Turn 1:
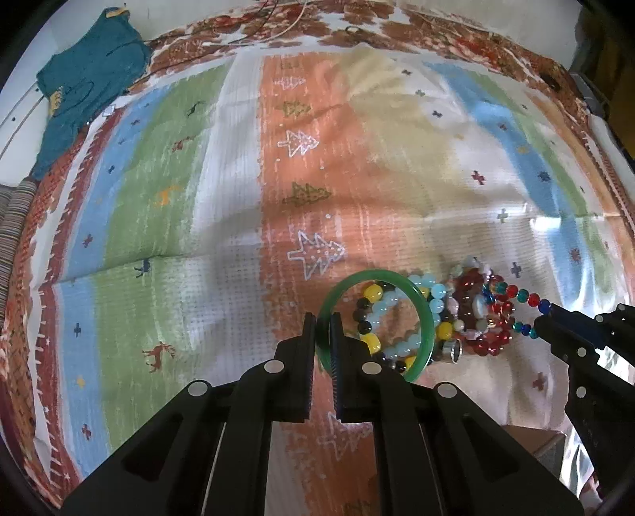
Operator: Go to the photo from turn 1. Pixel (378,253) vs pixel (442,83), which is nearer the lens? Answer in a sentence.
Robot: That would be pixel (378,253).
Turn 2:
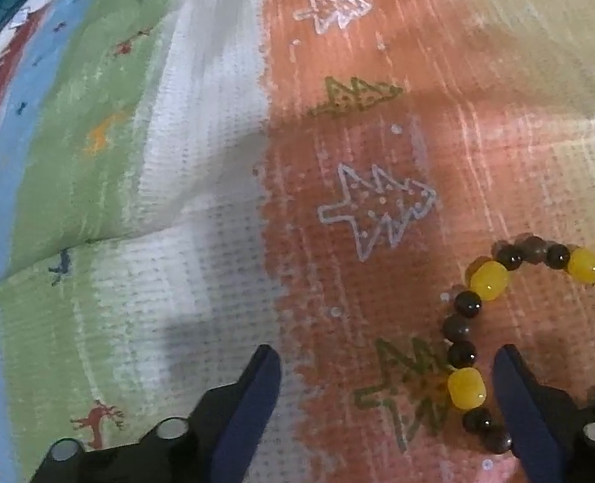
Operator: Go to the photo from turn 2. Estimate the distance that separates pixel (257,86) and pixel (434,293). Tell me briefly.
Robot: About 13.3 centimetres apart.
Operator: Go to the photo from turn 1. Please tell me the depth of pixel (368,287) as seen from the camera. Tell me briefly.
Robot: Estimated at 17.9 centimetres.
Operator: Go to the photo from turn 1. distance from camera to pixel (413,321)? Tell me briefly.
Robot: Somewhere near 17.6 centimetres.
